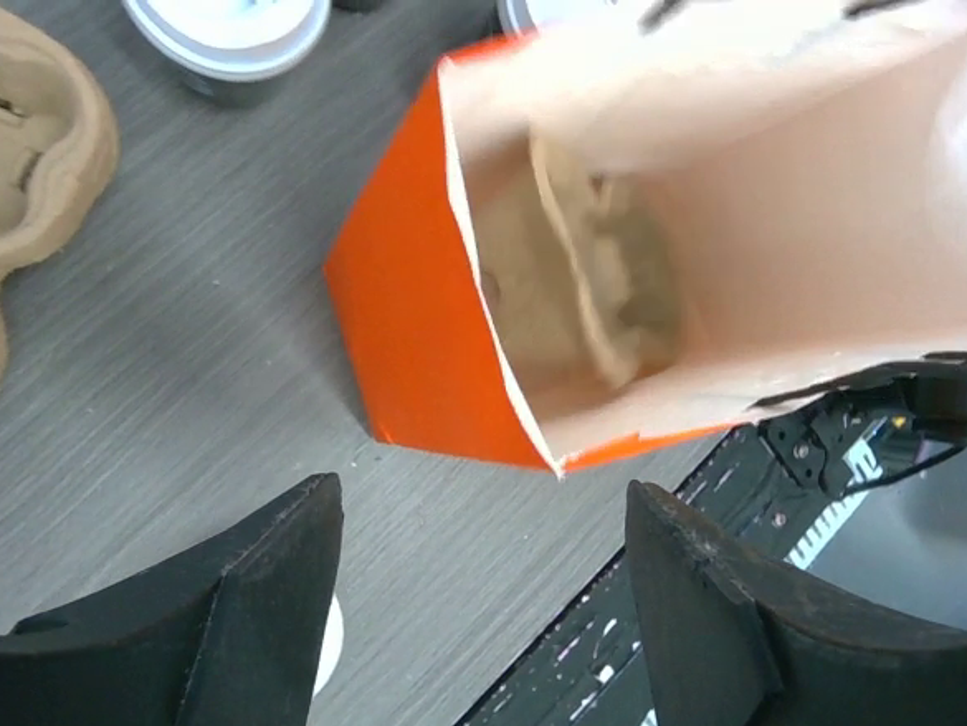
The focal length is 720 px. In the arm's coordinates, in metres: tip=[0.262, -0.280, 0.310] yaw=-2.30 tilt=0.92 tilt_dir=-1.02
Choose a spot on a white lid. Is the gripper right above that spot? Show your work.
White lid: at (237, 40)
Going straight down, the gripper lands at: (312, 427)
Error right in the picture ~ -0.044 m
Error up in the picture ~ 0.171 m
Picture right, in the arm's axes = (cos(yaw), sin(yaw)) = (cos(-2.30), sin(-2.30)) = (-0.666, -0.746)
Picture up, in the arm's axes = (-sin(yaw), cos(yaw)) = (0.746, -0.666)
Move = error right * picture right + error up * picture up = -0.044 * (-0.666, -0.746) + 0.171 * (0.746, -0.666) = (0.157, -0.081) m
Target = tip + move = (0.262, -0.280) + (0.157, -0.081) = (0.419, -0.361) m
Distance to move = sqrt(0.157**2 + (-0.081)**2) = 0.177 m
Lined up (within 0.02 m)? 0.177 >= 0.02, so no
